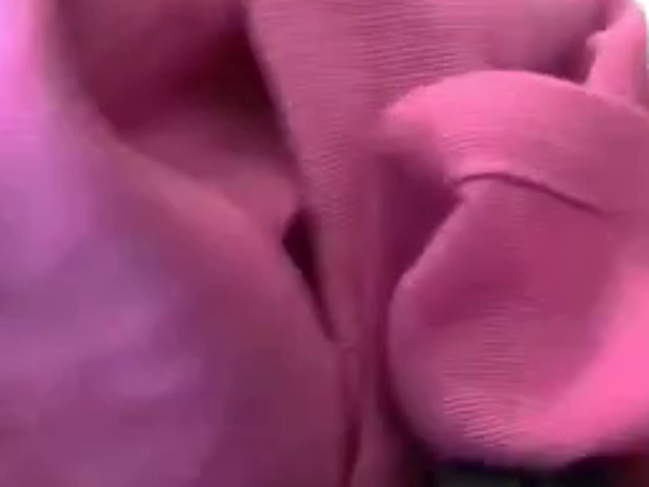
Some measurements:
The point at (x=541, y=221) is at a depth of 94 millimetres.
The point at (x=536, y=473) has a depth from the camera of 84 millimetres.
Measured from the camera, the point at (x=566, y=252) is 94 millimetres away.
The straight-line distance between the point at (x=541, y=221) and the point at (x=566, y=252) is 5 millimetres.
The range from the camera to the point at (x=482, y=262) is 94 millimetres.
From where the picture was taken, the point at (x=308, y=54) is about 112 millimetres away.
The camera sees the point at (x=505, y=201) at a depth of 94 millimetres.
